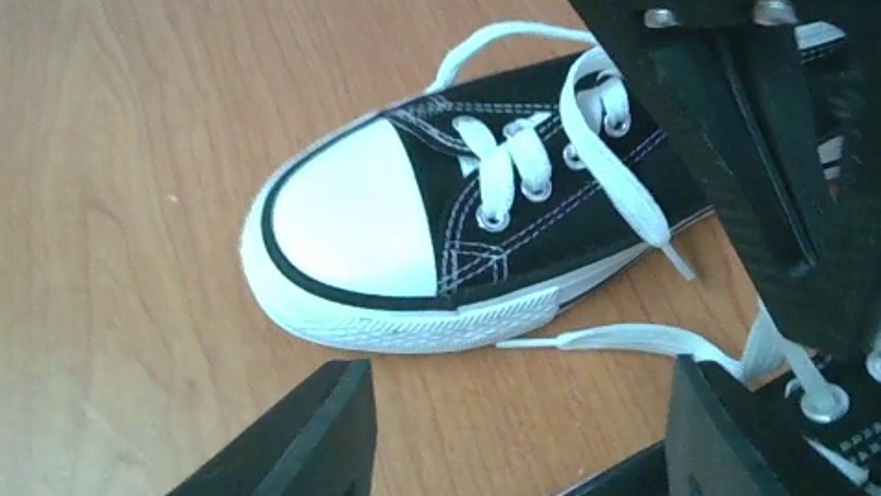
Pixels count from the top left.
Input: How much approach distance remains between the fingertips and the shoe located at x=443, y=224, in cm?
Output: 10.2 cm along the approach axis.
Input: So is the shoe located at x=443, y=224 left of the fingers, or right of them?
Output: Easy: left.
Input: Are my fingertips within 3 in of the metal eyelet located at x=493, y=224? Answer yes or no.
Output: No
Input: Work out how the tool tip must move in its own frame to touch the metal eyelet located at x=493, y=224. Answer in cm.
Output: It's 0.8 cm left, 3.9 cm down and 10.6 cm forward.
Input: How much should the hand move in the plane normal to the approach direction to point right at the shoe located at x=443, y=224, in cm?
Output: The alignment correction needed for the shoe located at x=443, y=224 in gripper coordinates is 2.2 cm left and 3.7 cm down.
